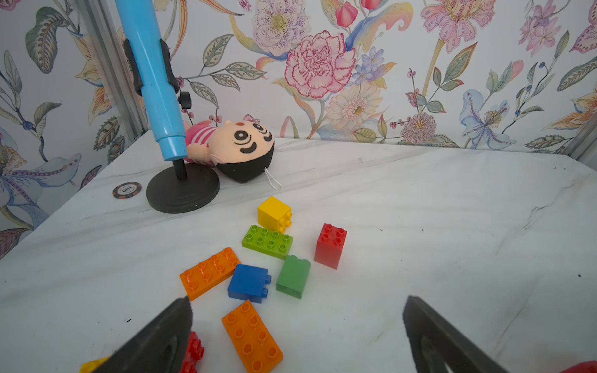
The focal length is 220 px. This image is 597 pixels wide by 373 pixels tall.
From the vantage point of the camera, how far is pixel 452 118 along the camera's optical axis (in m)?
0.58

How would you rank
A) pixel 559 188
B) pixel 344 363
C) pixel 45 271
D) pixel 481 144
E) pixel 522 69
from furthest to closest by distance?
pixel 481 144 → pixel 522 69 → pixel 559 188 → pixel 45 271 → pixel 344 363

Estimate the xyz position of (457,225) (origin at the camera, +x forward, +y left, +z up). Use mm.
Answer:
(363, -260, -60)

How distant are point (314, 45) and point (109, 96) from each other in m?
0.46

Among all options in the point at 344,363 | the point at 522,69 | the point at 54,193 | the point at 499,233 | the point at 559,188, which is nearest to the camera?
the point at 344,363

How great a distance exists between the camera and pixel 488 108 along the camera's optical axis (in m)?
0.57

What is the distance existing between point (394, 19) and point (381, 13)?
3.1 centimetres

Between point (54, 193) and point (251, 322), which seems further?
point (54, 193)

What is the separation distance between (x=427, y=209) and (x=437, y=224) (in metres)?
0.03

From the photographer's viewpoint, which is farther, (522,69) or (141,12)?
(522,69)

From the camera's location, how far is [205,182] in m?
0.37

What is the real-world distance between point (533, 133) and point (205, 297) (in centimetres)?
88.1

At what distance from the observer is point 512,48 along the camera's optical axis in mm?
495

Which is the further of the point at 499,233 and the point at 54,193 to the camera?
the point at 54,193

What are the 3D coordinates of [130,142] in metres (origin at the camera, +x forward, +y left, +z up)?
(0.553, 0.420, 0.102)

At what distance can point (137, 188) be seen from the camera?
1.220 ft

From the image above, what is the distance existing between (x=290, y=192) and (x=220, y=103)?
0.30 meters

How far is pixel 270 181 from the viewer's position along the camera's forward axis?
418mm

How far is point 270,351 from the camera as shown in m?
0.20

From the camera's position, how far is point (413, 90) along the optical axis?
537 mm

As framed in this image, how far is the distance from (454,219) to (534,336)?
0.17 metres

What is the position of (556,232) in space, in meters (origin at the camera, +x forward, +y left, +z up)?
(0.369, -0.431, -0.072)

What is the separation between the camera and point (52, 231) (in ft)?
0.97
